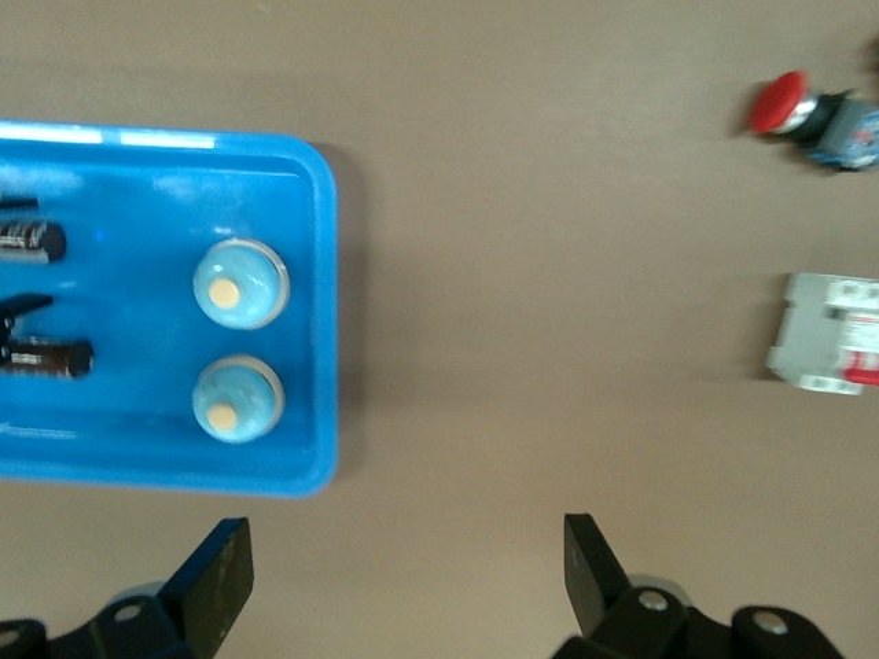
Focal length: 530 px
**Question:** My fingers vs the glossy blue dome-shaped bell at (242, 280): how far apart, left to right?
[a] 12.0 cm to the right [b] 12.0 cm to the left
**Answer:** [b] 12.0 cm to the left

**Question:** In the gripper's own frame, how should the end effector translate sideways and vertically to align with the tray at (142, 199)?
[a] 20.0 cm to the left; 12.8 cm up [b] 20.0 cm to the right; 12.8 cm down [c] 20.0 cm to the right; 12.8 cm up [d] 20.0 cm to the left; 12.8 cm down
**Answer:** [a] 20.0 cm to the left; 12.8 cm up

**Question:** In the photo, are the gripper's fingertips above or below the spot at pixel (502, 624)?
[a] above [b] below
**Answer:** [a] above

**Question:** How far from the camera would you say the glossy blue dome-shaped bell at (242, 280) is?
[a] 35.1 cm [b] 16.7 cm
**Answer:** [a] 35.1 cm

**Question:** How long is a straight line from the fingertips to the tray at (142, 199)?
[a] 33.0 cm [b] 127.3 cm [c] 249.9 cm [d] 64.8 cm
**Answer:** [a] 33.0 cm

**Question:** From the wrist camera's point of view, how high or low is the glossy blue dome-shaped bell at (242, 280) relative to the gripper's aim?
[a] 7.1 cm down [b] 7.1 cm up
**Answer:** [b] 7.1 cm up

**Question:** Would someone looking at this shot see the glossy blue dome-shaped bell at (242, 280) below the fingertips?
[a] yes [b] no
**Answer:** [b] no

